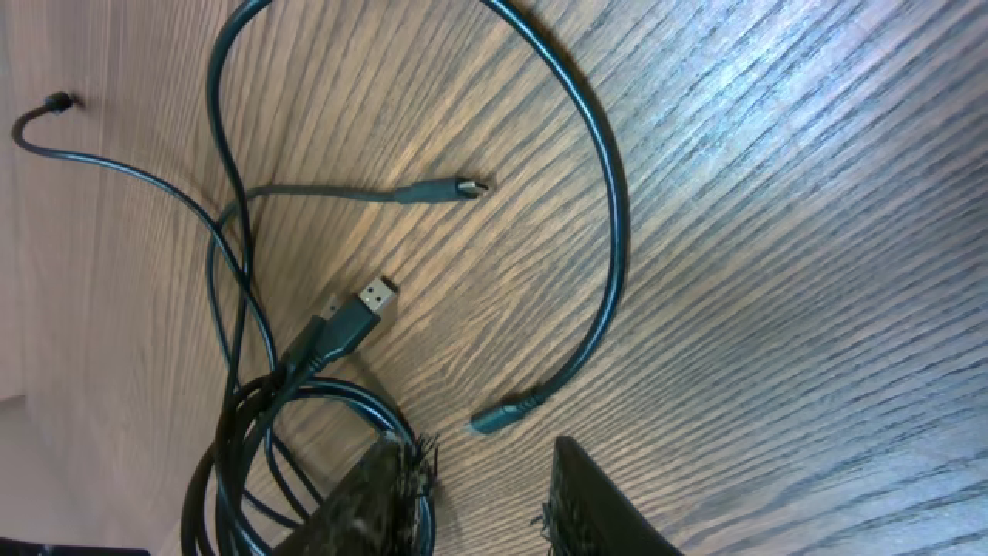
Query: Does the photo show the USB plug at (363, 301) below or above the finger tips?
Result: Above.
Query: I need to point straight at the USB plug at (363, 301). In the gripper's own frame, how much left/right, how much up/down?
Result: Left 5.6 cm / down 3.0 cm.
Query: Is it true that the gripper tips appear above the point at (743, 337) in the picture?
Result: No.
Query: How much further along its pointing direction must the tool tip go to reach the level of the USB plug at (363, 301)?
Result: About 12.2 cm.
